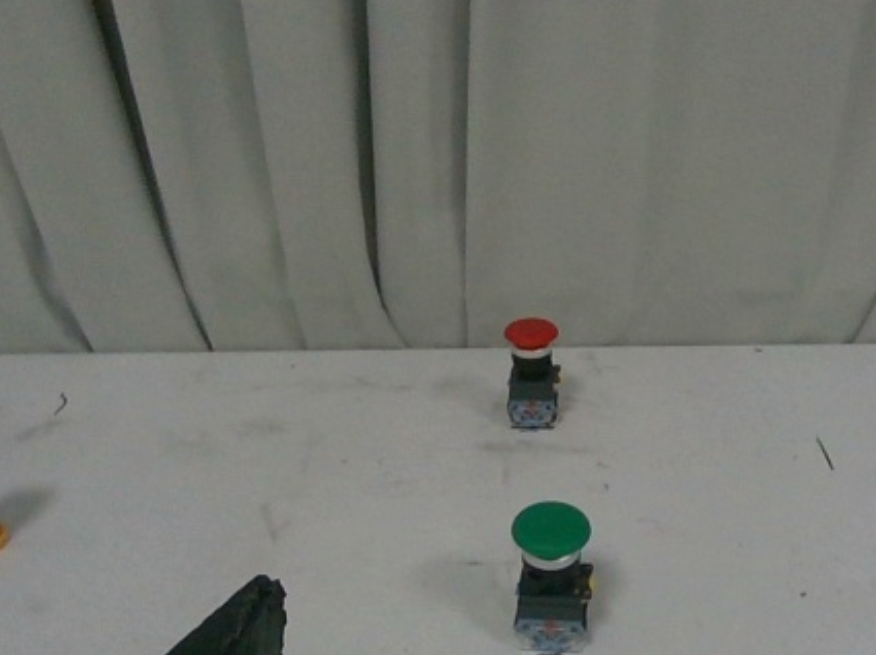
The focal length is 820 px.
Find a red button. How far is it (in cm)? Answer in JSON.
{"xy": [528, 334], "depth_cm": 57.6}
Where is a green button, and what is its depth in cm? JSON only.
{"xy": [551, 530], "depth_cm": 39.6}
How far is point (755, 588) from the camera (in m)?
0.463
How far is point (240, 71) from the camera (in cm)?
57.6
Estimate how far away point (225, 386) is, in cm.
67.3
